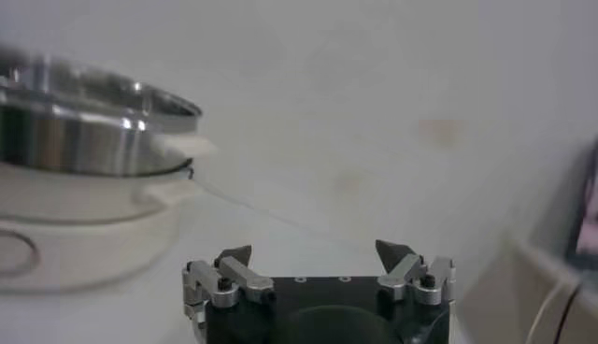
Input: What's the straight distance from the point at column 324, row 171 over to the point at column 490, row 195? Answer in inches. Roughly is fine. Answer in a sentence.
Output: The real-world distance between the point at column 324, row 171 and the point at column 490, row 195 is approximately 14 in.
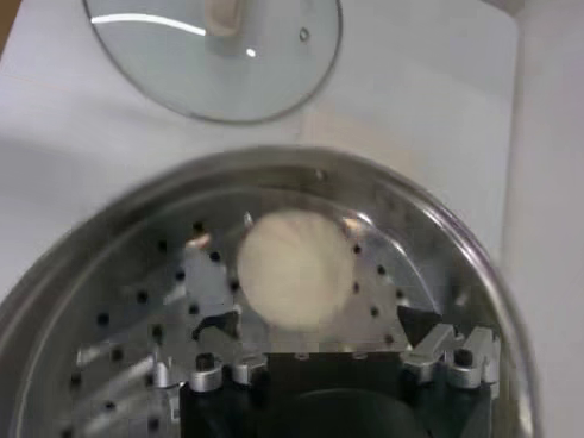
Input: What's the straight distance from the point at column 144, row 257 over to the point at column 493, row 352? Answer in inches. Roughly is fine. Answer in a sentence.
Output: The real-world distance between the point at column 144, row 257 and the point at column 493, row 352 is approximately 8 in.
